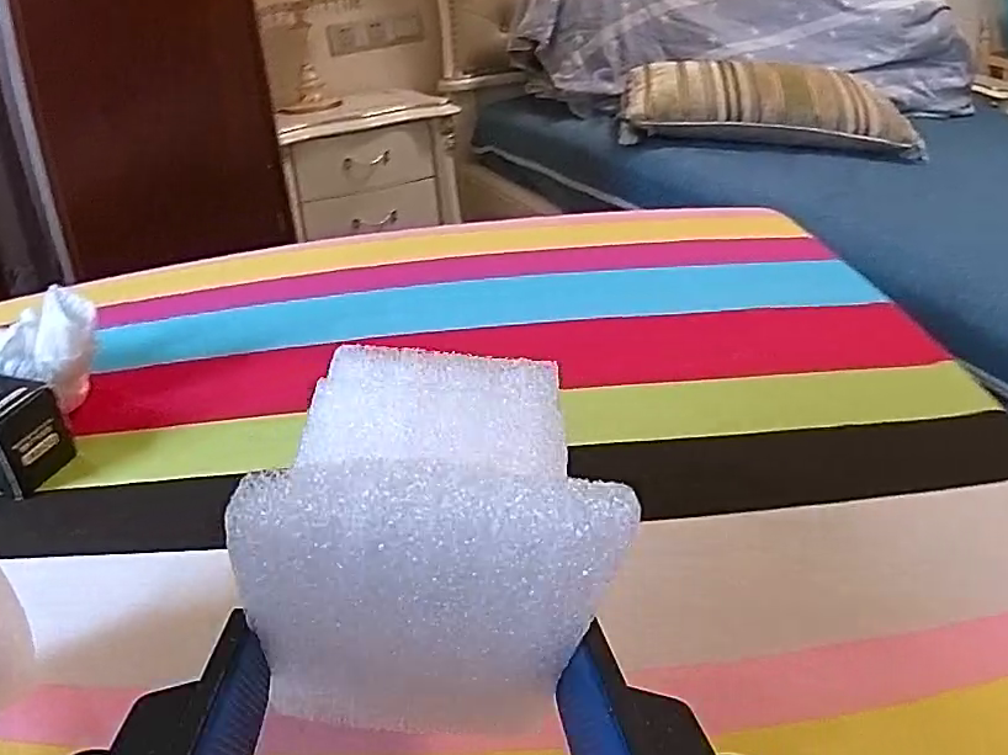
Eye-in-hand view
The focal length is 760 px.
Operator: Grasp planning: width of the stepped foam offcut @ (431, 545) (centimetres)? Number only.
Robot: 5.4
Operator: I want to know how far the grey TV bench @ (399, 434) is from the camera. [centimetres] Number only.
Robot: not in frame
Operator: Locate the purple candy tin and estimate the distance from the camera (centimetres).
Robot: purple candy tin not found
